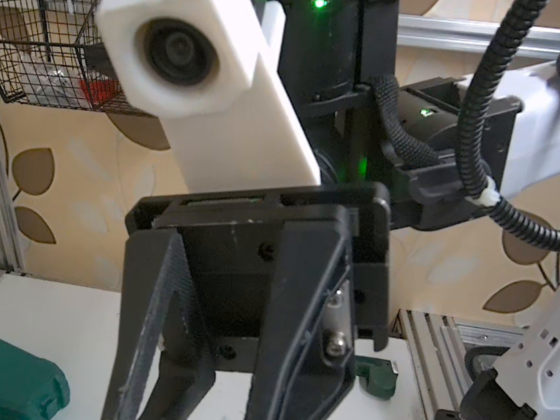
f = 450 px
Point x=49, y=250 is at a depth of 0.809 m.
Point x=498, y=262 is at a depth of 0.762 m.
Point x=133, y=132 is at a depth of 0.714 m.
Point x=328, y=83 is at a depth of 0.226 m.
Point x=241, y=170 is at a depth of 0.174 m.
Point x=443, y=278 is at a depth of 0.781 m.
